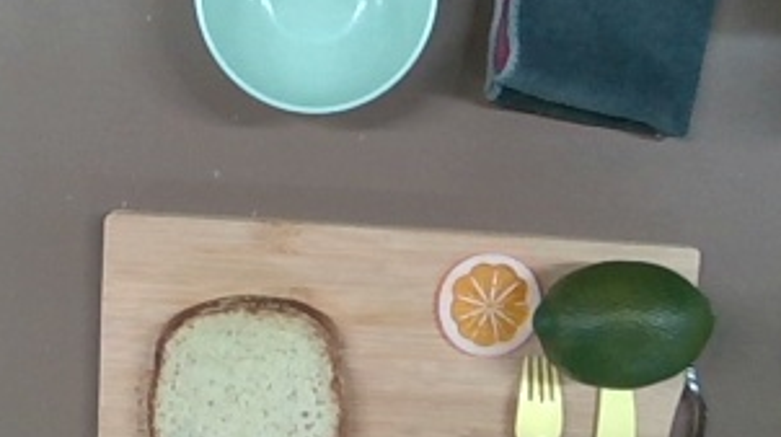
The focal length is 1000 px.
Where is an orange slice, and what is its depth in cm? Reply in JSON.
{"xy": [487, 293], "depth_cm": 55.0}
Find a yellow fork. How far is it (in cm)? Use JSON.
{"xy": [539, 422], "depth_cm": 55.6}
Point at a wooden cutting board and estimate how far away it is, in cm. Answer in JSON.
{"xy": [430, 409], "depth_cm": 56.6}
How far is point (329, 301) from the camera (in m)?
0.559
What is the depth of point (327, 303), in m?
0.559
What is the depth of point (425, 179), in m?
0.560
